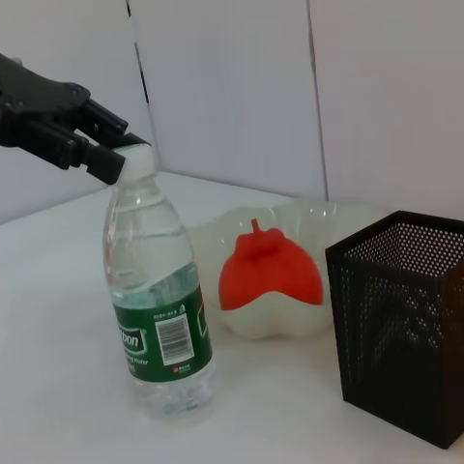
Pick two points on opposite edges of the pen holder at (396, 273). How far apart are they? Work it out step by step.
True size ≈ 13.0 cm
Edges: (395, 214), (395, 424)
Size in the image = 424 - 214 = 210 px
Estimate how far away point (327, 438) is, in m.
0.357
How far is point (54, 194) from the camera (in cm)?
98.1
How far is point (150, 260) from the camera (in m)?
0.368
